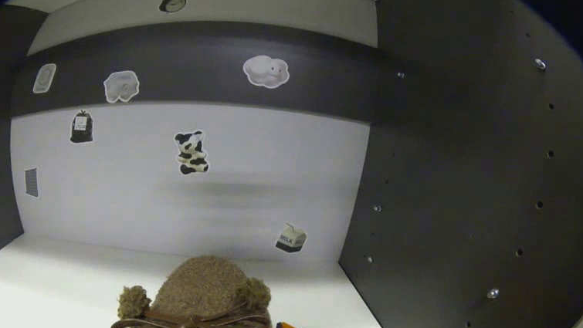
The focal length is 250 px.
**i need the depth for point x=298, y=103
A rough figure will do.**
27 cm

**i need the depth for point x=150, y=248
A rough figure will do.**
26 cm

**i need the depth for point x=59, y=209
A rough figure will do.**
21 cm

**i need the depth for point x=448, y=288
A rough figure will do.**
13 cm

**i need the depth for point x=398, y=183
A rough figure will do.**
23 cm

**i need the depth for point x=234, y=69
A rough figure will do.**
25 cm

